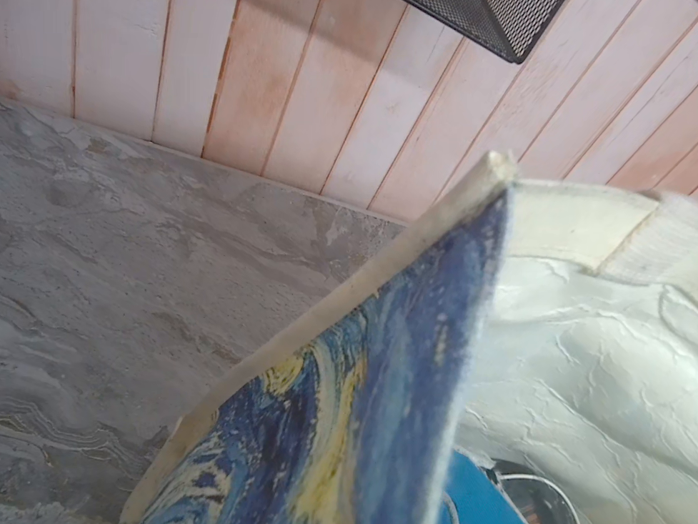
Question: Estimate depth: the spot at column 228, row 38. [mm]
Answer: 456

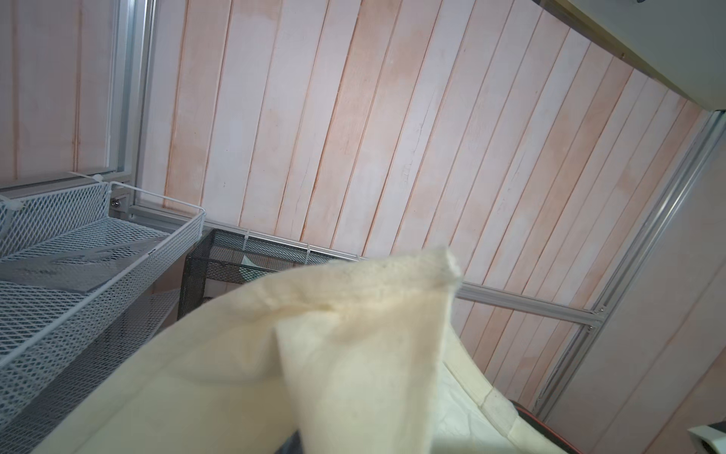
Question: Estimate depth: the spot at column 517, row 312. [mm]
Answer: 712

